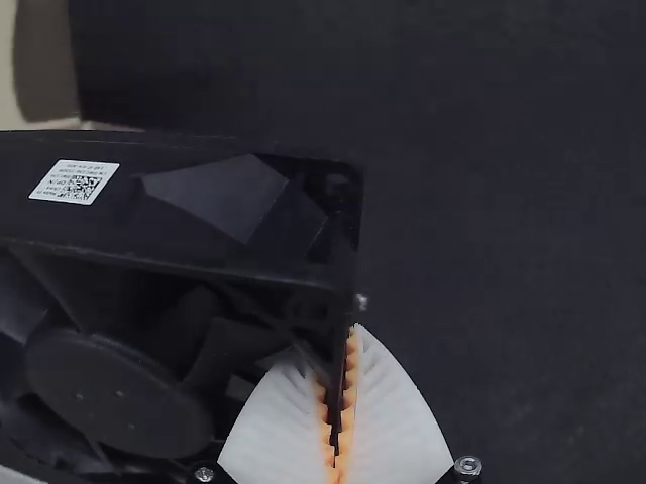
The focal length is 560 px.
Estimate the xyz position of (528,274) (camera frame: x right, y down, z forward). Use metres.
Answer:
(0.113, 0.012, 0.302)

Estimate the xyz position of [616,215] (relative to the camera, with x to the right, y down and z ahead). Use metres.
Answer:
(0.166, -0.023, 0.284)

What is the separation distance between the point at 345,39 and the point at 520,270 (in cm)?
17.3

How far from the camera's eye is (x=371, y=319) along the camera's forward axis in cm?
32.9

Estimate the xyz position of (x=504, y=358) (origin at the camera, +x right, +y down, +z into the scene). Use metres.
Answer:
(0.102, 0.062, 0.310)

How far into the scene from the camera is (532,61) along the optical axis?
29.0 centimetres

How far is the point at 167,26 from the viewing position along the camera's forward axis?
0.349 meters

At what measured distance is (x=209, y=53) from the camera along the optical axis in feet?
1.123

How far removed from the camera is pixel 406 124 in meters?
0.314

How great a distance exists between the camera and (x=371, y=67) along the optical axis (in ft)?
1.035

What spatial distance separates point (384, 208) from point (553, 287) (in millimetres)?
111

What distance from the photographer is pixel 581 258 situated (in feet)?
0.960

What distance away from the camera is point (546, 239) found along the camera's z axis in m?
0.298

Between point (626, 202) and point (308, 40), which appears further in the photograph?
point (308, 40)

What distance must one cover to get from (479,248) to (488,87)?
3.72 inches

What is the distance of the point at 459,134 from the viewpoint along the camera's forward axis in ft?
1.004

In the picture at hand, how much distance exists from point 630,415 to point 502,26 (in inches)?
10.01

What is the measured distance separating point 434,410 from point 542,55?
0.225 metres

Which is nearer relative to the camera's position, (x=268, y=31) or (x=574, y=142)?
(x=574, y=142)

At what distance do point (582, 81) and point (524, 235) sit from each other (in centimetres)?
10.1
